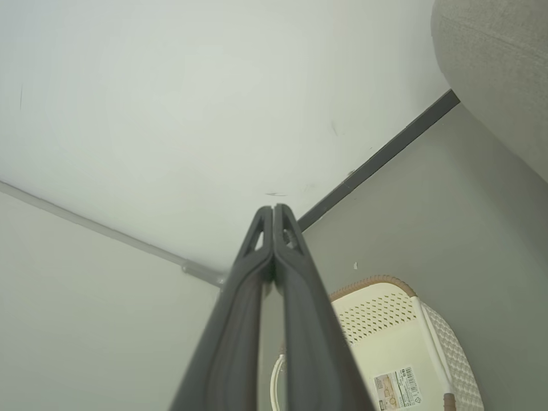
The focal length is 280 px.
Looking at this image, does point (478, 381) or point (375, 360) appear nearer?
point (478, 381)

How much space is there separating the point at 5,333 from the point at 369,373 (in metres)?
0.785

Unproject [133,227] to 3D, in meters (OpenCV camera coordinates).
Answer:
(-0.453, 0.071, 0.888)

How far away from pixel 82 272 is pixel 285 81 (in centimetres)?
74.1

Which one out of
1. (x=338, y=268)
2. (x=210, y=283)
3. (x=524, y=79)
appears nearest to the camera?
(x=524, y=79)

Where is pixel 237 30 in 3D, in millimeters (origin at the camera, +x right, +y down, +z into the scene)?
(-69, -327, 521)

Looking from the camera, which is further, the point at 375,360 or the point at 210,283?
the point at 210,283

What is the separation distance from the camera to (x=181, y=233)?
3.010 ft

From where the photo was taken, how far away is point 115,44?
52.3 cm

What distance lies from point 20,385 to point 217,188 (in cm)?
62.8

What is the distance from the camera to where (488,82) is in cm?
27.4

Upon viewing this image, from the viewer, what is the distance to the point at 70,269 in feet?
2.458

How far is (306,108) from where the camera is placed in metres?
0.634

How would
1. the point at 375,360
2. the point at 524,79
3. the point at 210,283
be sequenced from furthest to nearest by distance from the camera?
the point at 210,283
the point at 375,360
the point at 524,79

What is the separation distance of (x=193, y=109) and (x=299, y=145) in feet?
0.864

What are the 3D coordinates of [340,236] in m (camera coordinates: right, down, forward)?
(0.173, 0.082, 0.759)

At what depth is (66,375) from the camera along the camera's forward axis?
61.8 centimetres

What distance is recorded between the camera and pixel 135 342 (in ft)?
2.463

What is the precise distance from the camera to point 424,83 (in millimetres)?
607

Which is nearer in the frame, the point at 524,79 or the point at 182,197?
the point at 524,79

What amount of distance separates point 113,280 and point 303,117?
704 mm

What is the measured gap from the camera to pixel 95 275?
0.784 meters

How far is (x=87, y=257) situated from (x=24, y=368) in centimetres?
30.5
